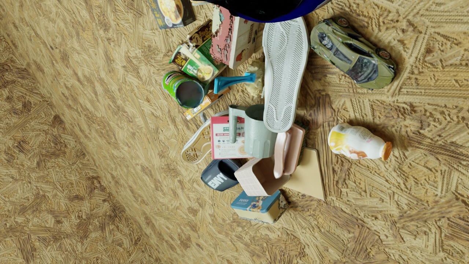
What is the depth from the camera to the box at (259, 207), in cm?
98.2
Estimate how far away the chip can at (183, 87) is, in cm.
88.5
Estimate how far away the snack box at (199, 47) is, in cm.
79.1
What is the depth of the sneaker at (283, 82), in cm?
66.6
